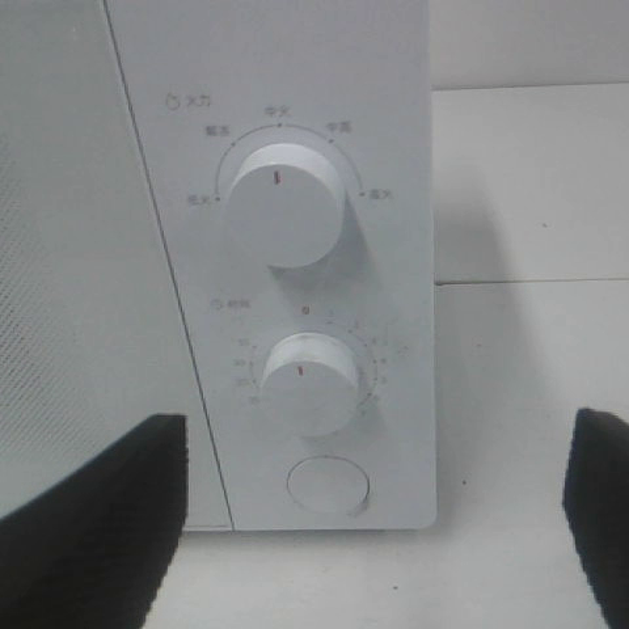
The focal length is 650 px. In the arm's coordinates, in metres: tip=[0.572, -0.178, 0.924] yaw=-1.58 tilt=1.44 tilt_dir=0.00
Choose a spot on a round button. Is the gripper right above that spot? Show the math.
Round button: pixel (326, 484)
Spot straight below the gripper: below the picture
Offset right in the picture ≈ -0.021 m
Offset up in the picture ≈ 0.119 m
Picture right, in the arm's axes = (cos(yaw), sin(yaw)) = (cos(-1.58), sin(-1.58)) = (-0.009, -1.000)
Picture up, in the arm's axes = (-sin(yaw), cos(yaw)) = (1.000, -0.009)
Move = offset right × picture right + offset up × picture up = -0.021 × (-0.009, -1.000) + 0.119 × (1.000, -0.009) = (0.119, 0.020) m
Target = tip + move = (0.572, -0.178) + (0.119, 0.020) = (0.691, -0.158) m
Length of the move = √(0.119² + 0.020²) = 0.121 m
Lined up (within 0.02 m)? 0.121 ≥ 0.02, so no
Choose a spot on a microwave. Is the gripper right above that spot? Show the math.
Microwave: pixel (195, 215)
Spot straight below the gripper: below the picture
Offset right in the picture ≈ -0.060 m
Offset up in the picture ≈ 0.116 m
Picture right, in the arm's axes = (cos(yaw), sin(yaw)) = (cos(-1.58), sin(-1.58)) = (-0.009, -1.000)
Picture up, in the arm's axes = (-sin(yaw), cos(yaw)) = (1.000, -0.009)
Move = offset right × picture right + offset up × picture up = -0.060 × (-0.009, -1.000) + 0.116 × (1.000, -0.009) = (0.117, 0.059) m
Target = tip + move = (0.572, -0.178) + (0.117, 0.059) = (0.689, -0.119) m
Length of the move = √(0.117² + 0.059²) = 0.131 m
Lined up (within 0.02 m)? 0.131 ≥ 0.02, so no
